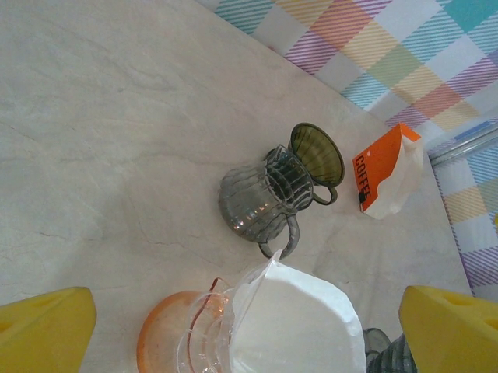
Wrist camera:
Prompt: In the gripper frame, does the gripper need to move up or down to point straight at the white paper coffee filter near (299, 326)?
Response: In the gripper's own frame, pointing straight at the white paper coffee filter near (299, 326) requires the gripper to move down.

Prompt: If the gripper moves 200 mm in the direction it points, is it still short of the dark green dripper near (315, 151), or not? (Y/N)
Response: Y.

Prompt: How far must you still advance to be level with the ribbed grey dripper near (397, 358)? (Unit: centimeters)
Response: The ribbed grey dripper near (397, 358) is 10.0 cm ahead.

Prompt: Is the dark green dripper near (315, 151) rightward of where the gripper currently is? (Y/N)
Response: Y.

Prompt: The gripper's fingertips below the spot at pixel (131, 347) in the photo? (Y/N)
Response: N.

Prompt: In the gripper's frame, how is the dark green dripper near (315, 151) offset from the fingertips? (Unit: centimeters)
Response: The fingertips will meet the dark green dripper near (315, 151) after a gripper-frame move of 11.3 cm right, 9.0 cm down and 39.5 cm forward.

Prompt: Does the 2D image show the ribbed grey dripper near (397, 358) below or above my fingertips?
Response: In the 2D image, the ribbed grey dripper near (397, 358) is below the fingertips.

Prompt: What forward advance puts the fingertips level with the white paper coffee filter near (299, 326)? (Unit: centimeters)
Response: About 8.7 cm, forward only.

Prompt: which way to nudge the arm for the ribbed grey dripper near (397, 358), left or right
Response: Easy: right.

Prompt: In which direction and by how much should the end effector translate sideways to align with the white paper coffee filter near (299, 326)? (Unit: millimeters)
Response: For the white paper coffee filter near (299, 326): 40 mm right.

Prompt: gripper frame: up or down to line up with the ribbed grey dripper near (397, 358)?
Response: To aim directly at the ribbed grey dripper near (397, 358), the end effector must shift, in its own frame, down.

